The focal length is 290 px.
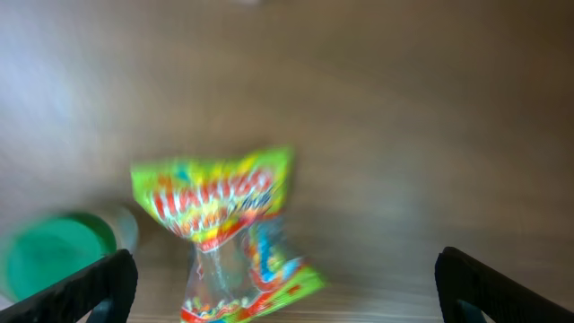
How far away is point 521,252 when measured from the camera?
1.225 ft

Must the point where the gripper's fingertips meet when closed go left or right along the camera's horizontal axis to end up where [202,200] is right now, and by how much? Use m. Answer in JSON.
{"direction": "left", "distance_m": 0.072}

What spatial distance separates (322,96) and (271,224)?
0.14 metres

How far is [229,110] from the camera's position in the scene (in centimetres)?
28.8

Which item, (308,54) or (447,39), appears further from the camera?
(447,39)

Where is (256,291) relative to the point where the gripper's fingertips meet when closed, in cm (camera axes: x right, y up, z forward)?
(-2.8, -8.5, 17.2)

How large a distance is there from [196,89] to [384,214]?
0.24 metres

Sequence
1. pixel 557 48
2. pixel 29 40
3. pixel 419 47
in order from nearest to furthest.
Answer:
pixel 29 40, pixel 419 47, pixel 557 48

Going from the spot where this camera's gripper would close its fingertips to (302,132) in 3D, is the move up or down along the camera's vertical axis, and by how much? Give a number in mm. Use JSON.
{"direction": "up", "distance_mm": 65}

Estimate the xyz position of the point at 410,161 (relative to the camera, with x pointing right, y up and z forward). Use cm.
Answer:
(14.0, 0.1, 33.2)

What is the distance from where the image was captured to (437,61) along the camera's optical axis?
333mm

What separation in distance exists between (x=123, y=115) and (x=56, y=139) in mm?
60

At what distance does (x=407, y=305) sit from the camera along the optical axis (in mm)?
342

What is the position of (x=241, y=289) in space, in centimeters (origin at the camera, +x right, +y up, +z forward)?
(-4.2, -11.6, 26.5)

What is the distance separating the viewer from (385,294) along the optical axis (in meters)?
0.34

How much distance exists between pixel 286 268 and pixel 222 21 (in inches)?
9.74

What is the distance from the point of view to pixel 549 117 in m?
0.37

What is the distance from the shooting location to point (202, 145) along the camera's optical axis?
28.5 cm

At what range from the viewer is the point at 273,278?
272 millimetres

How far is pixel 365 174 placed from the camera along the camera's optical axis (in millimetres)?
322

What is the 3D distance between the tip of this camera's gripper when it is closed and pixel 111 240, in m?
0.18

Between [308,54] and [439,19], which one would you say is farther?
[439,19]

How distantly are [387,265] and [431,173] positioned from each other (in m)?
0.12

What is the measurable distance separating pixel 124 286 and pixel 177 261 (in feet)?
0.71

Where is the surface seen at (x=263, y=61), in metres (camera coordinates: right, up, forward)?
(-0.025, 0.101, 0.293)

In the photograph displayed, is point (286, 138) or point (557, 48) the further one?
point (557, 48)

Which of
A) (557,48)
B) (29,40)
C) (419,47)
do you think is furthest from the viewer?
(557,48)
